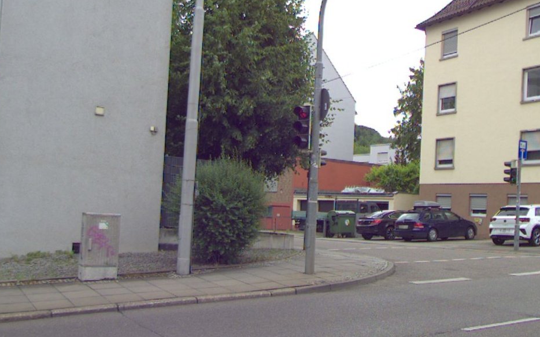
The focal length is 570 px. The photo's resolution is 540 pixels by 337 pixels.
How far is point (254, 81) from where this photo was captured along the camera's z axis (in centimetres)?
1416

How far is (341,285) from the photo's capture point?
384 inches

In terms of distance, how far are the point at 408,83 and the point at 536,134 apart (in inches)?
924

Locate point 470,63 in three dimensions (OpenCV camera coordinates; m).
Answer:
(10.42, -5.24, 29.99)

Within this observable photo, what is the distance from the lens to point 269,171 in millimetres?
15850

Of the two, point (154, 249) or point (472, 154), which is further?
point (472, 154)

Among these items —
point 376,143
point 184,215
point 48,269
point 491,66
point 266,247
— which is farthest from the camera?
point 376,143

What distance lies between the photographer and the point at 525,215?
71.9 ft

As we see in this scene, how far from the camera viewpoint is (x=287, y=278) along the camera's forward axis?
976 cm

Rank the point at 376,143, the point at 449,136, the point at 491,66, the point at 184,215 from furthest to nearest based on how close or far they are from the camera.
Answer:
the point at 376,143 > the point at 449,136 > the point at 491,66 > the point at 184,215

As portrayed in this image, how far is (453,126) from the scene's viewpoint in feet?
100

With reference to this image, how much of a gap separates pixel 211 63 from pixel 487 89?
65.3ft

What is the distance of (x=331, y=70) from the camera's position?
54692 millimetres

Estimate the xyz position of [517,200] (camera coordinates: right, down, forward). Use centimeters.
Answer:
(958, 122, 2238)

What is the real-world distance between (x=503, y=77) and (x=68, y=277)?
2485cm

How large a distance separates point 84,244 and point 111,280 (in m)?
0.75

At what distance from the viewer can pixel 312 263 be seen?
11.3m

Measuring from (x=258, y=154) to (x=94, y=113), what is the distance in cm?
425

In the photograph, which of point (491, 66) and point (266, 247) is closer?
point (266, 247)

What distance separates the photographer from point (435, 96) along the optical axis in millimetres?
31856

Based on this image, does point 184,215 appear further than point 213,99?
No

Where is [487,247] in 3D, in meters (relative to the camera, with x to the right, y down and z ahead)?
(7.02, 2.47, 18.59)

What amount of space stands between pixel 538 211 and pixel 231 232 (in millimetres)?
15839
